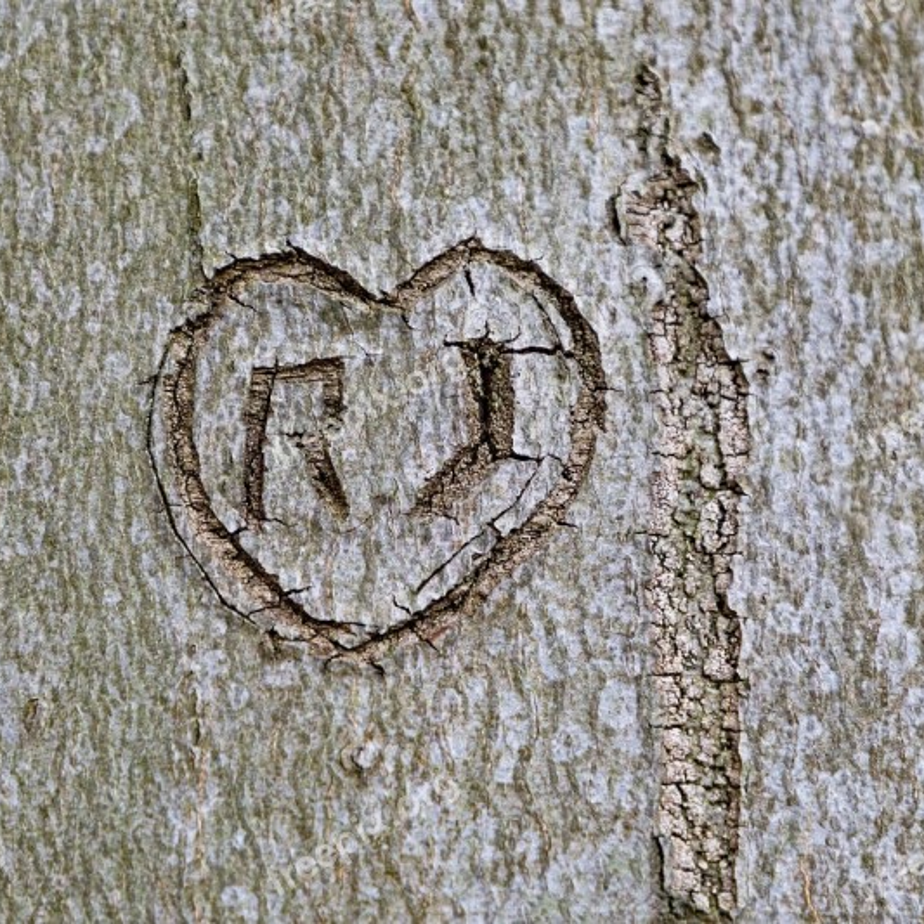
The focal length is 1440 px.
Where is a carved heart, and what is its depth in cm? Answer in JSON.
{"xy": [371, 439], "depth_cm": 47.7}
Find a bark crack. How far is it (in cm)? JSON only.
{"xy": [692, 540], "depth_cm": 47.7}
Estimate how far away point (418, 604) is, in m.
0.47
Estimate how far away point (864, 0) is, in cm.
49.9
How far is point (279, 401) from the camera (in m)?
0.48
